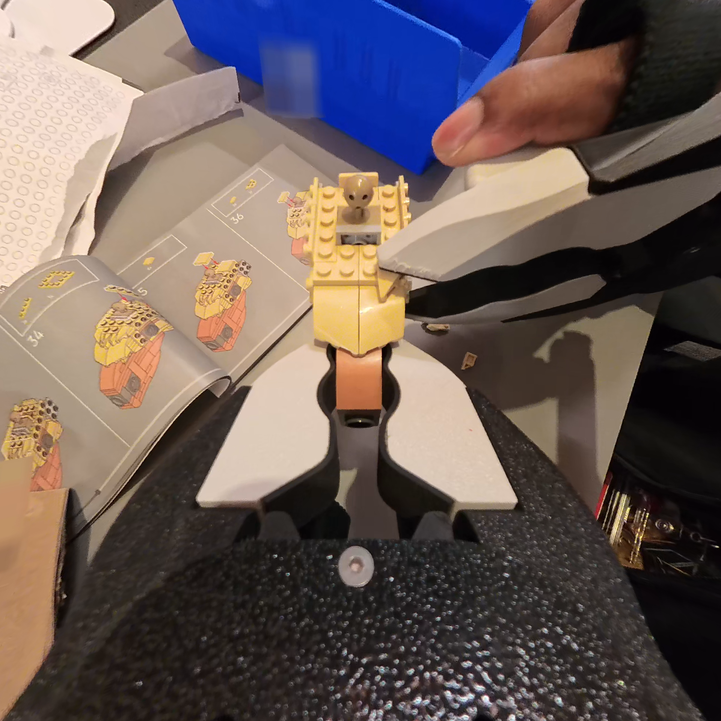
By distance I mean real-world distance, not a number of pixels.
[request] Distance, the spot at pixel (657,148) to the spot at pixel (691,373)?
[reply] approx 27.9 cm
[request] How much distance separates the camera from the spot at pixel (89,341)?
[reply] About 17.7 cm.
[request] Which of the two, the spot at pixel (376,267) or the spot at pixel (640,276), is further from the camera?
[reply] It would be the spot at pixel (640,276).
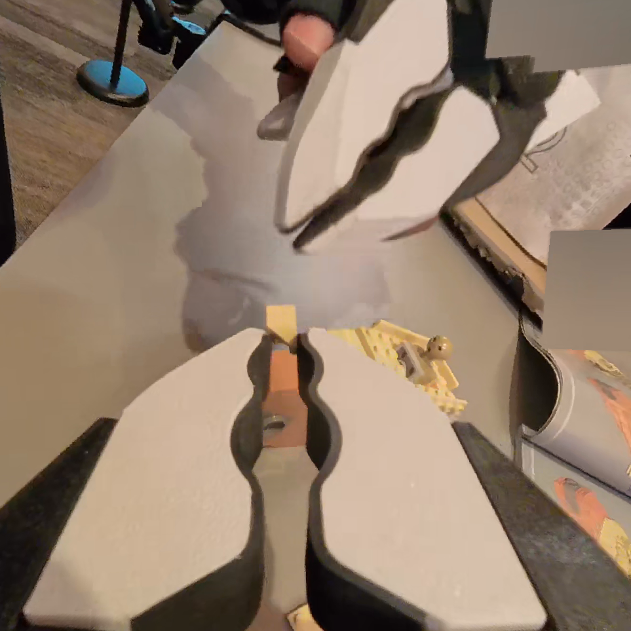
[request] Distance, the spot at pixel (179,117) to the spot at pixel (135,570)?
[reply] approx 34.3 cm
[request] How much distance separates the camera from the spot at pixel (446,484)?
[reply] About 8.2 cm.
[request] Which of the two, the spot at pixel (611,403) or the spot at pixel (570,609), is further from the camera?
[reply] It would be the spot at pixel (611,403).
